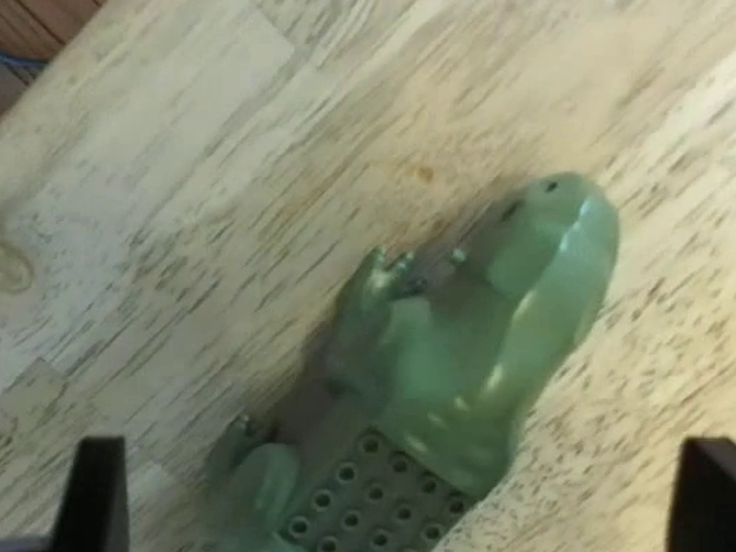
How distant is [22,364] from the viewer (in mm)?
248

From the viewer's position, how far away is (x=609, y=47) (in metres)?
0.245

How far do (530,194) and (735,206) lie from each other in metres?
0.064

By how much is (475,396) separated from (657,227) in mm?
80

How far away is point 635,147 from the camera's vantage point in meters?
0.253

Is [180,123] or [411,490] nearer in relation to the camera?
[411,490]

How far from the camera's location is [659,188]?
0.258 m

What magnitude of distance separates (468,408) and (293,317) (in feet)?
0.205

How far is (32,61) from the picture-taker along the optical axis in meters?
1.059

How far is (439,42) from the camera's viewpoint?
9.43 inches

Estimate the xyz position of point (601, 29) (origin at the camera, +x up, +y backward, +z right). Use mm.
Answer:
(55, -244, 51)

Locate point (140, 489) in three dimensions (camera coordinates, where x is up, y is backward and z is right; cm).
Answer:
(-5.7, -26.2, -6.0)

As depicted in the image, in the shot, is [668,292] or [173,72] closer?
[173,72]

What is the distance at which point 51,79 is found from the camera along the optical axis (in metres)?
0.235

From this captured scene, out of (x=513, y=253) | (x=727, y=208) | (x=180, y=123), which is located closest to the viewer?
(x=513, y=253)

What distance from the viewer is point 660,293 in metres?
0.266

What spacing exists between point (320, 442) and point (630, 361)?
91 mm

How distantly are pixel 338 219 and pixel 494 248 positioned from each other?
46mm

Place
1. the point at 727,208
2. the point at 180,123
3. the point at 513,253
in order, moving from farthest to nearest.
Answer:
the point at 727,208 > the point at 180,123 > the point at 513,253

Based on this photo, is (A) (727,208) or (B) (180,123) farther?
(A) (727,208)

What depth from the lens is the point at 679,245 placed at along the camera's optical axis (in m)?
0.263

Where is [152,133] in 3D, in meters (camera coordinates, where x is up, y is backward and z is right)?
(0.034, -0.236, -0.051)

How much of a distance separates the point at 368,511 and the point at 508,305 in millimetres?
52
